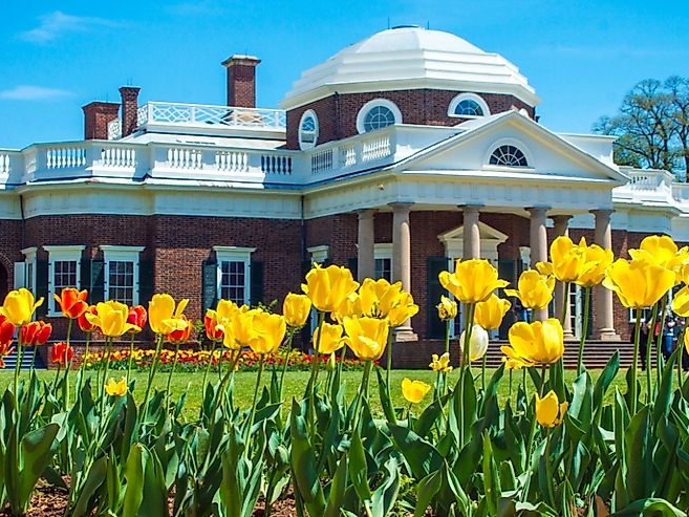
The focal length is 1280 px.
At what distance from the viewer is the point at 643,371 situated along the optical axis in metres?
24.6

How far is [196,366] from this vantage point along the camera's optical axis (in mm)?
28961

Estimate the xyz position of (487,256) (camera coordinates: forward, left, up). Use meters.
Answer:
(36.12, -4.01, 0.06)

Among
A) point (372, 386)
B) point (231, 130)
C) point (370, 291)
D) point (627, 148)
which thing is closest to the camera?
point (370, 291)

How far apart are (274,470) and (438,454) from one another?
85cm

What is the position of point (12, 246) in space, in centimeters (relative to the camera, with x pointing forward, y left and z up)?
(3540, 919, 32)

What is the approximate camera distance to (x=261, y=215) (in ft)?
117

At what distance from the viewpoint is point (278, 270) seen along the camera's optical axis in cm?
3577

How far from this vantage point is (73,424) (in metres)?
6.71

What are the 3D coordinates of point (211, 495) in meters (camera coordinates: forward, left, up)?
(5.41, 0.56, -1.00)

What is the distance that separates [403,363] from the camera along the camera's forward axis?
31324 mm

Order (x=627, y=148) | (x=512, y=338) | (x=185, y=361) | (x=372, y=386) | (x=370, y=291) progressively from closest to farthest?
(x=512, y=338) → (x=370, y=291) → (x=372, y=386) → (x=185, y=361) → (x=627, y=148)

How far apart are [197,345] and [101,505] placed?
2887 cm

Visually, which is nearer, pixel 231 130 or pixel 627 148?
pixel 231 130

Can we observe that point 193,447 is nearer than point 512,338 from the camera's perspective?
No

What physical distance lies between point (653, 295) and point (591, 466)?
138 centimetres

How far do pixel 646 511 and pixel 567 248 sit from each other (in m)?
1.39

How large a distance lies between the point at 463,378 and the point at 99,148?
99.0 ft

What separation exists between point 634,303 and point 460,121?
1256 inches

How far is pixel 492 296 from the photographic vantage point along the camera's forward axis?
5.61 metres

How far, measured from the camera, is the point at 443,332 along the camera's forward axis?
35.6 m

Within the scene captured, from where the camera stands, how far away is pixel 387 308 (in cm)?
588

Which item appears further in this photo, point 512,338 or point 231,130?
point 231,130
